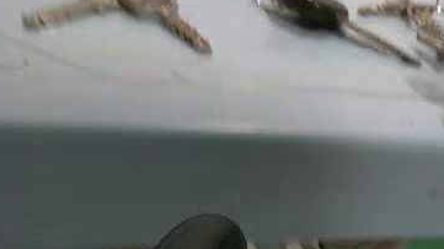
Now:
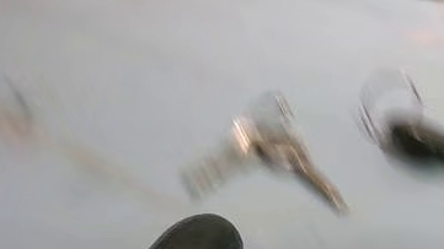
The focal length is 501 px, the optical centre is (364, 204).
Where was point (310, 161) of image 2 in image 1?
[177, 11]
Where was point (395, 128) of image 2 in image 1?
out of view
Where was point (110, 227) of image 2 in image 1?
out of view
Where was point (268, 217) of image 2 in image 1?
[116, 51]
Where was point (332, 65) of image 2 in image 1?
out of view
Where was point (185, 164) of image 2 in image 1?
[25, 2]
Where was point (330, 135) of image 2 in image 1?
out of view
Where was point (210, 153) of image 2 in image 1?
out of view
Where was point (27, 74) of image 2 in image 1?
out of view
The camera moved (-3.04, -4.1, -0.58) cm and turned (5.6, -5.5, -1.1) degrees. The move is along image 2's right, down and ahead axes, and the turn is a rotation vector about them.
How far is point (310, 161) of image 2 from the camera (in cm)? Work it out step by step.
Same point in image 1: (177, 11)
Lens distortion: small
With the camera's turn undone = (177, 11) rotated by (-5.6, 5.5, 1.1) degrees = (238, 67)
Shift in y = 67 − 161 = -94 px
Pixels from centre = 67 − 204 = -137 px
Depth = (focal length × move down − pixels from centre × move ahead) ÷ shift = (501 × (-4.1) − (-137) × (-0.58)) ÷ (-94) = (-2054.1 − 79.46) ÷ (-94) = -2133.56 ÷ (-94) = 22.7 cm
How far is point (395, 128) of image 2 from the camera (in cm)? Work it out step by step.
Same point in image 1: out of view, so can't triangulate
Depth ≈ 24.9 cm
